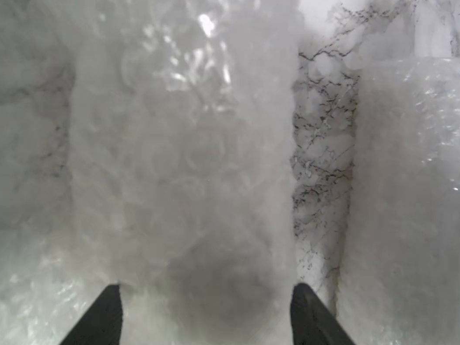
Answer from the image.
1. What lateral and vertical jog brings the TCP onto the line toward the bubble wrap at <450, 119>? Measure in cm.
Right 15.3 centimetres / up 1.4 centimetres
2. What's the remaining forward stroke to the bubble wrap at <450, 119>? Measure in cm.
10.0 centimetres
